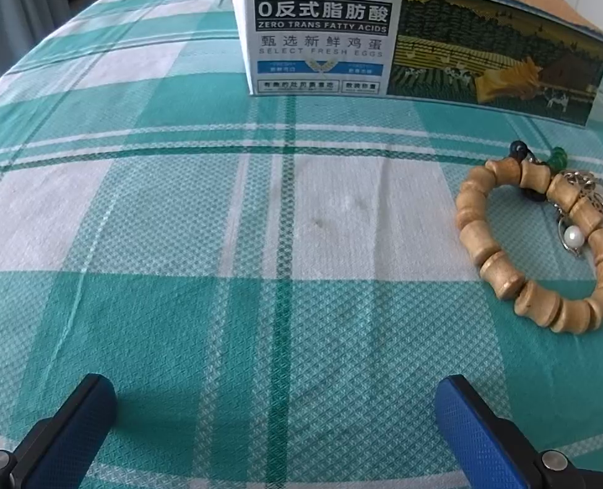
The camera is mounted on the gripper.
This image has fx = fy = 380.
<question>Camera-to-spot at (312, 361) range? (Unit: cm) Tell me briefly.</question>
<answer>Approximately 11.6 cm.</answer>
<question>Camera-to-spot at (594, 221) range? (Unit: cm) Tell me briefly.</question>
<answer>Approximately 14.0 cm.</answer>
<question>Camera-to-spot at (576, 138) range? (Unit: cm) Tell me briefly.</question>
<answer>Approximately 23.0 cm.</answer>
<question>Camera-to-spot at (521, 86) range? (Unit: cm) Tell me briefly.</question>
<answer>Approximately 22.0 cm.</answer>
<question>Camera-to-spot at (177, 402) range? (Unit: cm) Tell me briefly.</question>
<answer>Approximately 10.4 cm.</answer>
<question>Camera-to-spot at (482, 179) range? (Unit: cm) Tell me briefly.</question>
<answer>Approximately 15.8 cm.</answer>
